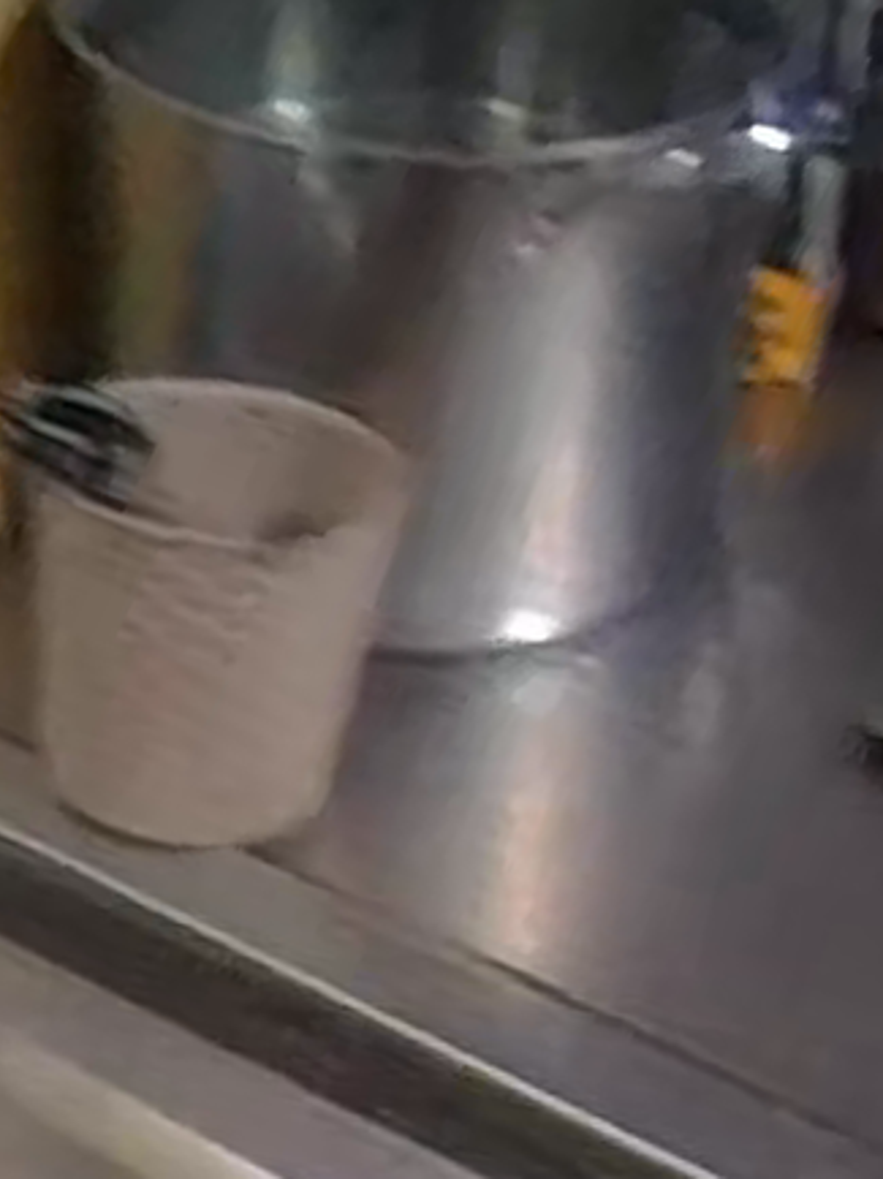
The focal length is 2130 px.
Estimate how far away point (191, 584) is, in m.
0.772
